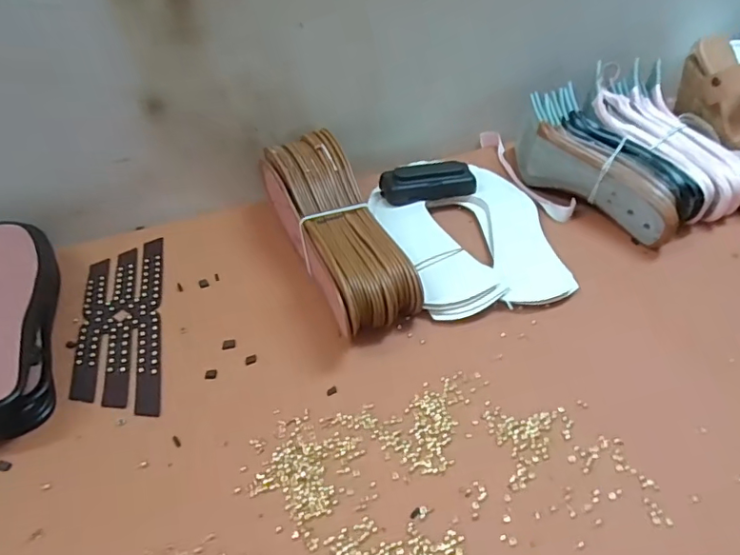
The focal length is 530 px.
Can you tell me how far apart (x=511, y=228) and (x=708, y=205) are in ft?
0.71

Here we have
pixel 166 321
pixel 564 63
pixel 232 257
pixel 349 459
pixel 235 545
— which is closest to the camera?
pixel 235 545

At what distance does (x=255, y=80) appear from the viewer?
1.730ft

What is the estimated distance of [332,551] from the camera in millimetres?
338

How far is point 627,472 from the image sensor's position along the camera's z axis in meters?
0.38

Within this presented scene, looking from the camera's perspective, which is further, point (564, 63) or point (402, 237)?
point (564, 63)

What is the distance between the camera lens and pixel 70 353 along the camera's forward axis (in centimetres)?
43.5

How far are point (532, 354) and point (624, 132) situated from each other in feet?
1.04

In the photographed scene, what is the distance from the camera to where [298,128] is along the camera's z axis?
57.0 cm

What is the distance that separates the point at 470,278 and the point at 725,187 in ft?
1.00

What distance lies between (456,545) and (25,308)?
1.190 ft

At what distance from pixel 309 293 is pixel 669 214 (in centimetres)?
36.1

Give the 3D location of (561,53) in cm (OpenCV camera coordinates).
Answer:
(28.8, -33.7, 80.3)

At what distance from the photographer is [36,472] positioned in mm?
368

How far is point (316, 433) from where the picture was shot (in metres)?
0.40

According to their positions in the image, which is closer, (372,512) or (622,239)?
(372,512)

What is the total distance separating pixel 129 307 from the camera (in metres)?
0.48

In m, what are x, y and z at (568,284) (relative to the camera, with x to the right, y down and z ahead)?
(0.187, 0.006, 0.508)

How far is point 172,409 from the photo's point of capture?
1.339 feet

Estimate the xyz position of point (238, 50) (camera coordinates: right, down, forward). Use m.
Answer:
(-0.127, -0.218, 0.506)

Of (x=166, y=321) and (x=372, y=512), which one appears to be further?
(x=166, y=321)

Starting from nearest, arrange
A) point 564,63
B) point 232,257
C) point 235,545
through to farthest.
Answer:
point 235,545 < point 232,257 < point 564,63

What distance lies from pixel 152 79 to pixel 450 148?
14.55 inches
